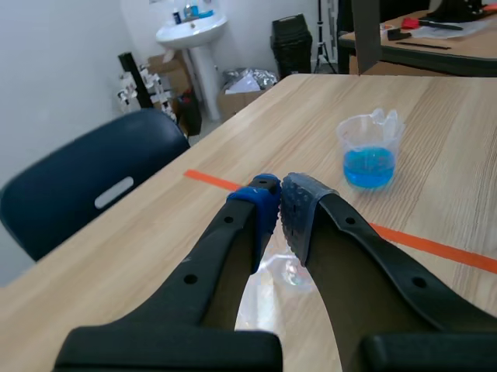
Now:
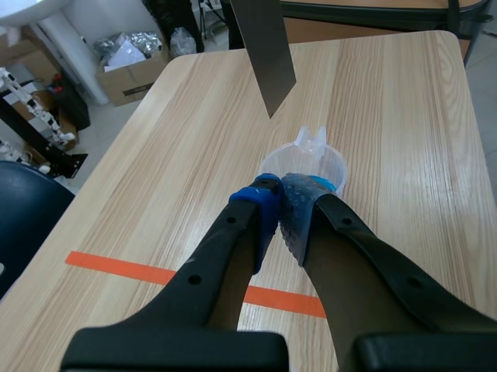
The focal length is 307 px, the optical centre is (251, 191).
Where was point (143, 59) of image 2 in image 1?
[258, 89]
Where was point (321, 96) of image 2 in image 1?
[403, 110]
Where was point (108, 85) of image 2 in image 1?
[223, 105]
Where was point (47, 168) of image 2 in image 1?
hidden
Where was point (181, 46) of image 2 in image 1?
hidden
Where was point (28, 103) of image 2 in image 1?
[163, 103]
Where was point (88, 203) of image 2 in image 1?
[206, 147]
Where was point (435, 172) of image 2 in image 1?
[485, 167]
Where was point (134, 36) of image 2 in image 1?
[256, 71]
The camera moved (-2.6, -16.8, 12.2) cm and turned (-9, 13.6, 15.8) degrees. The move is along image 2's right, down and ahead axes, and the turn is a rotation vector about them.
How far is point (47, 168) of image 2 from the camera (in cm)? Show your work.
Same point in image 1: hidden, so can't triangulate
Depth by eye ≈ 178.7 cm
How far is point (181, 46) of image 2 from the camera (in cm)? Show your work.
Same point in image 1: hidden, so can't triangulate
Depth by eye ≈ 220.6 cm
